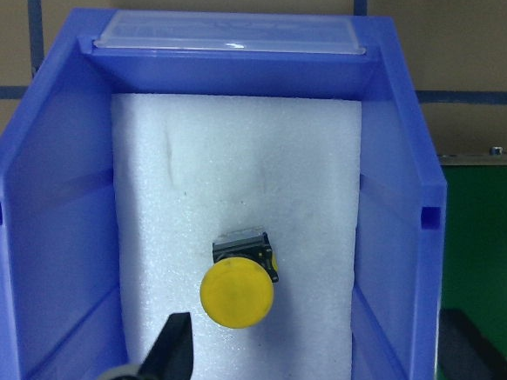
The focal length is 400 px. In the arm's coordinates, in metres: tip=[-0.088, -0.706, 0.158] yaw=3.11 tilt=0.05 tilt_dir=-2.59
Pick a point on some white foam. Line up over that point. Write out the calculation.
White foam: at (210, 166)
Spot straight below the gripper: (293, 242)
Error right in the picture ~ -0.057 m
Error up in the picture ~ 0.055 m
Picture right, in the arm's axes = (cos(yaw), sin(yaw)) = (cos(3.11), sin(3.11)) = (-1.000, 0.032)
Picture up, in the arm's axes = (-sin(yaw), cos(yaw)) = (-0.032, -1.000)
Move = error right * picture right + error up * picture up = -0.057 * (-1.000, 0.032) + 0.055 * (-0.032, -1.000) = (0.055, -0.057) m
New position = tip + move = (-0.088, -0.706) + (0.055, -0.057) = (-0.033, -0.763) m
Distance to move = sqrt(0.055**2 + (-0.057)**2) = 0.079 m
Lined up before the move (within 0.02 m)? 0.079 >= 0.02, so no
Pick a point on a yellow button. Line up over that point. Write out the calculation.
Yellow button: at (237, 286)
Spot straight below the gripper: (293, 242)
Error right in the picture ~ -0.034 m
Error up in the picture ~ -0.003 m
Picture right, in the arm's axes = (cos(yaw), sin(yaw)) = (cos(3.11), sin(3.11)) = (-1.000, 0.032)
Picture up, in the arm's axes = (-sin(yaw), cos(yaw)) = (-0.032, -1.000)
Move = error right * picture right + error up * picture up = -0.034 * (-1.000, 0.032) + (-0.003) * (-0.032, -1.000) = (0.034, 0.002) m
New position = tip + move = (-0.088, -0.706) + (0.034, 0.002) = (-0.054, -0.704) m
Distance to move = sqrt(0.034**2 + 0.002**2) = 0.034 m
Lined up before the move (within 0.02 m)? 0.034 >= 0.02, so no
